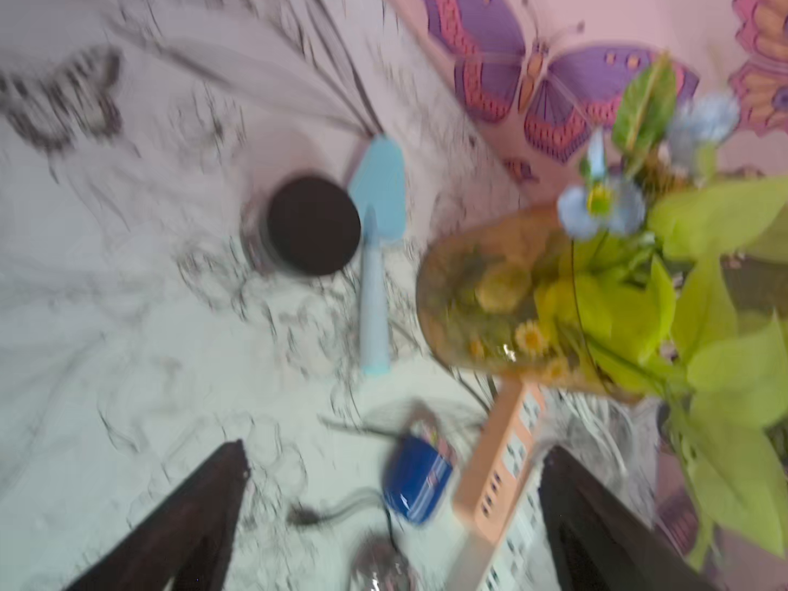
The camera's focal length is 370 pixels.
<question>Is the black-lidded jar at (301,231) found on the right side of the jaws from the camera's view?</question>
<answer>no</answer>
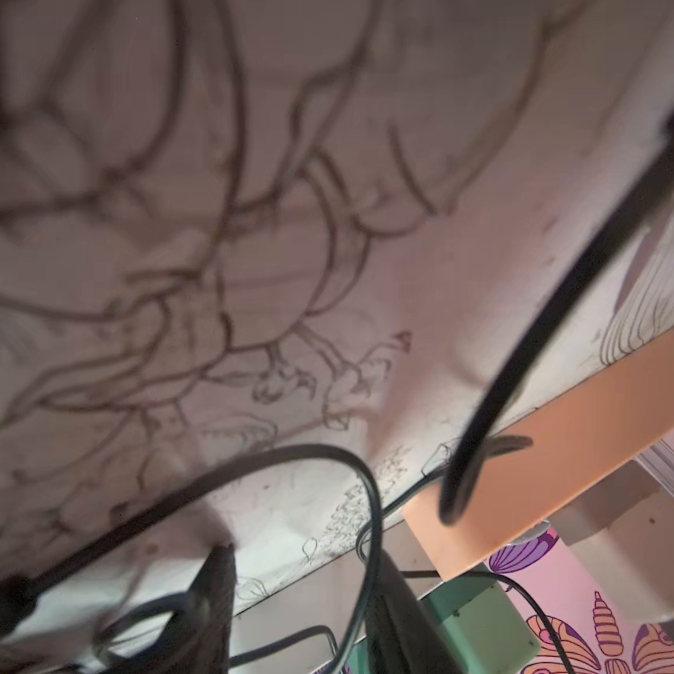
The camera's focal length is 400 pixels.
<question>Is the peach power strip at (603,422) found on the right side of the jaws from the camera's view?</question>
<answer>yes</answer>
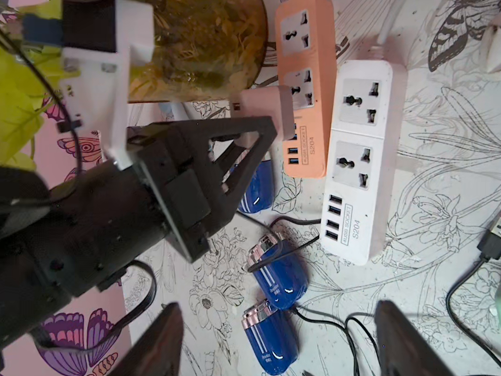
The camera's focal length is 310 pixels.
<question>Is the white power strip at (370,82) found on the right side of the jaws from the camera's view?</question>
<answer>yes</answer>
